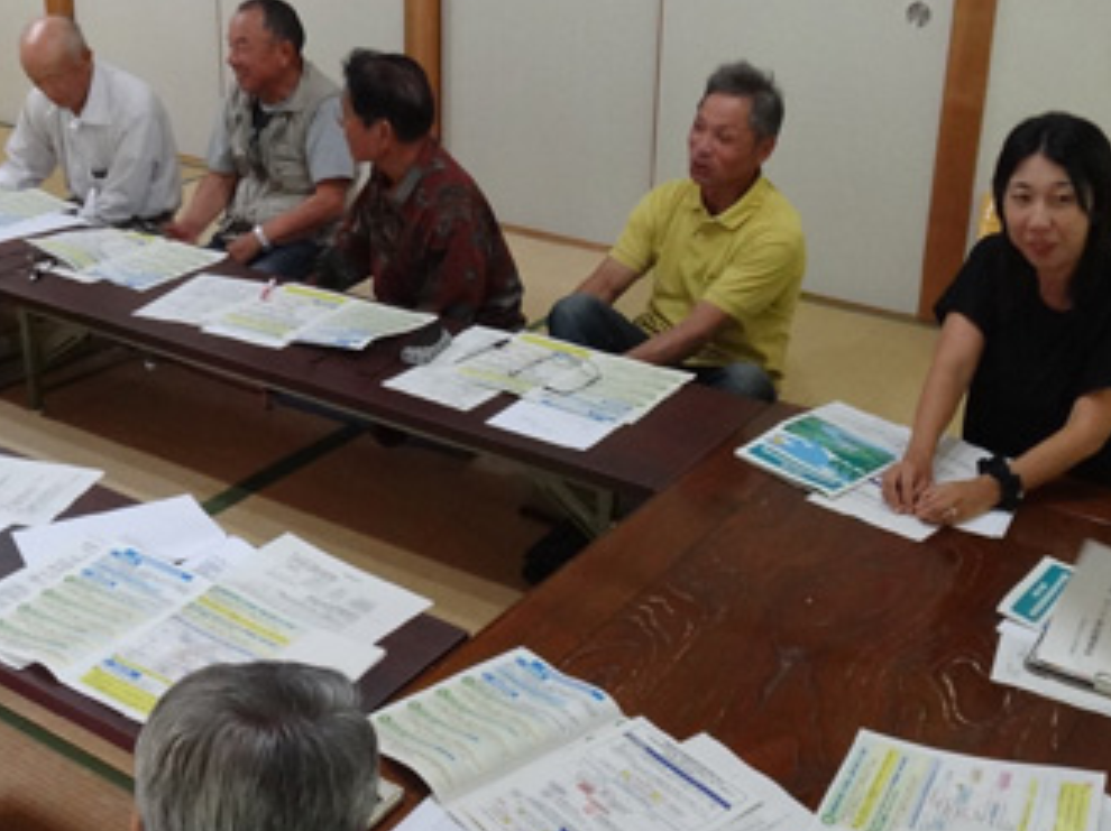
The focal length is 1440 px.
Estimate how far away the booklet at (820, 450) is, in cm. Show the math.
Endpoints: (736, 454), (904, 429)
Physical size ≈ 27.0 cm
Apparent size = √((904 - 736)² + (454 - 429)²) = 170 px
Distance from the camera = focal length · physical size / apparent size = 1440 · 27.0 / 170 = 228.7 cm
